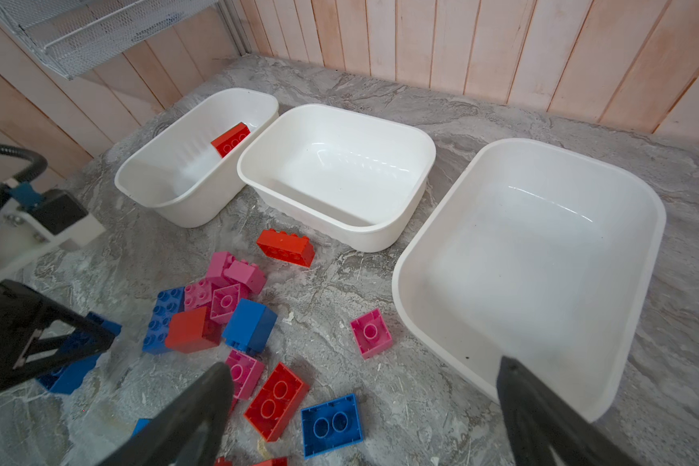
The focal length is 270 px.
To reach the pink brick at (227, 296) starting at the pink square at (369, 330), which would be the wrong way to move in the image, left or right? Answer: Right.
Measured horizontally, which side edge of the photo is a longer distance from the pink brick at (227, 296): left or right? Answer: Right.
